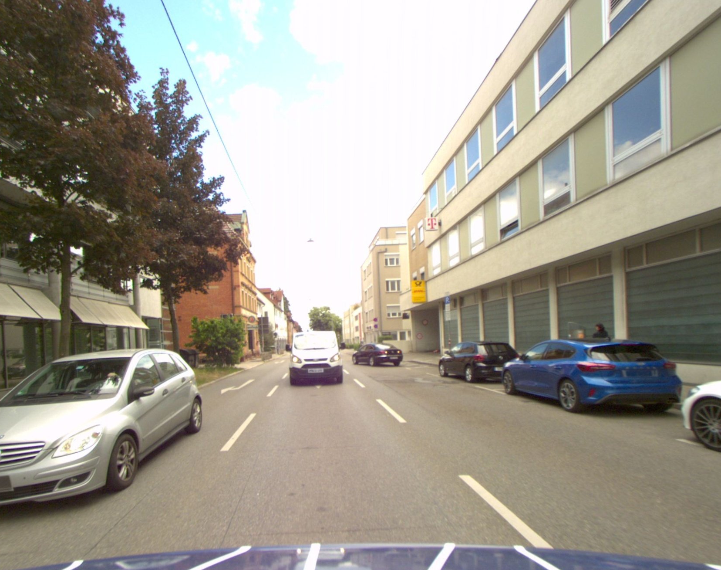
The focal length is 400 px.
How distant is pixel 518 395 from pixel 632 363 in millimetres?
3081

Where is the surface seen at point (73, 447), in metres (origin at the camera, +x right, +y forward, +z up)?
(-2.94, 3.54, -1.63)

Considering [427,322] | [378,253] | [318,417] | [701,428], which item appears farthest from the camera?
[378,253]

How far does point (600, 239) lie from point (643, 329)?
9.36 ft

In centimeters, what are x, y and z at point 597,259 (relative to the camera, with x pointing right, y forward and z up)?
(772, 1445, 70)

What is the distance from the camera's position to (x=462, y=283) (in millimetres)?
23567

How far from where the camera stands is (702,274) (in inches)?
426

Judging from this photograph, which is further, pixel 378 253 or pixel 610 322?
pixel 378 253

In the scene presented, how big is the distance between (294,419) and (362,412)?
1694 millimetres

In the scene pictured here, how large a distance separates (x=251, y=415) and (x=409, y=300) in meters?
28.0

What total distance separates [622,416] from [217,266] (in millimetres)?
15158

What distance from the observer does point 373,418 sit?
8185mm

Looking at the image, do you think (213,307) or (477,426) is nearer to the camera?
(477,426)

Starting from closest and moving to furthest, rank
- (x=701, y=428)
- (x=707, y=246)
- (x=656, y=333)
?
(x=701, y=428), (x=707, y=246), (x=656, y=333)

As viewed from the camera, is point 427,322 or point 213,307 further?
point 427,322

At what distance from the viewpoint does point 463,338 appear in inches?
1026

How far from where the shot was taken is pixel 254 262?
4452cm

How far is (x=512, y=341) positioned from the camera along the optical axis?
19660mm

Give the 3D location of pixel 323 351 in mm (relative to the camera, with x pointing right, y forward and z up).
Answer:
(-1406, 14170, -2413)

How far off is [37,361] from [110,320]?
13.2 feet

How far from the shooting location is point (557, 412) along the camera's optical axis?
8.77 m

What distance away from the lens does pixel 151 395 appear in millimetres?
5252

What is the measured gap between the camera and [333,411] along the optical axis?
9.00 meters
